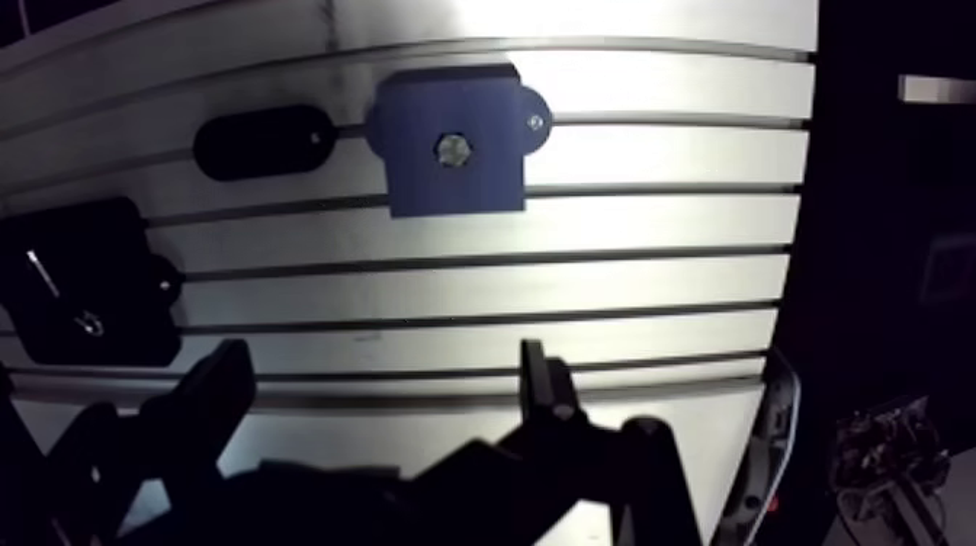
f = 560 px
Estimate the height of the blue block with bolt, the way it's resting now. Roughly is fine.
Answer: 7cm.
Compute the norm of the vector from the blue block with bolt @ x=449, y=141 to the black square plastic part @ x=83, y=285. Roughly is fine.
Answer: 36cm.
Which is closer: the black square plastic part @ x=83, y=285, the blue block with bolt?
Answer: The blue block with bolt.
